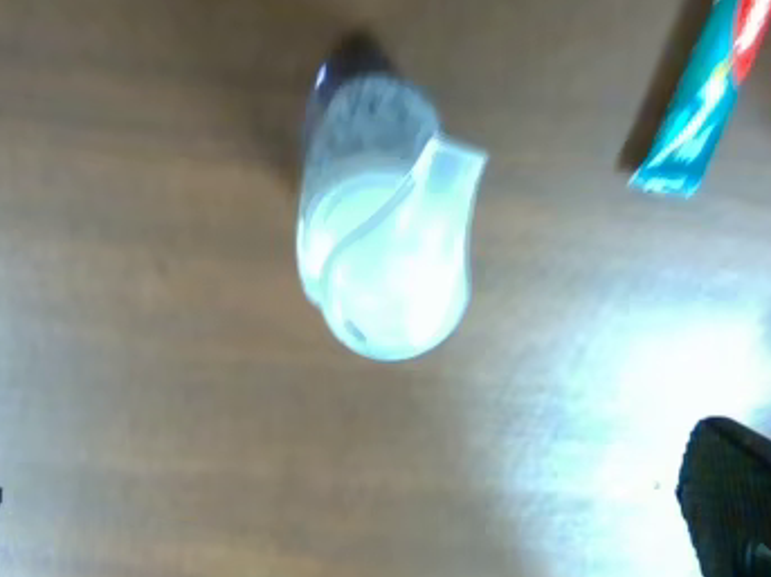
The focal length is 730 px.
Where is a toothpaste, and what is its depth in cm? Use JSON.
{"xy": [724, 55], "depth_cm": 30.8}
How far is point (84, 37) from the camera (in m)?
0.310
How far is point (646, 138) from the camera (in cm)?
33.6
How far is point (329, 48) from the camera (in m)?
0.317
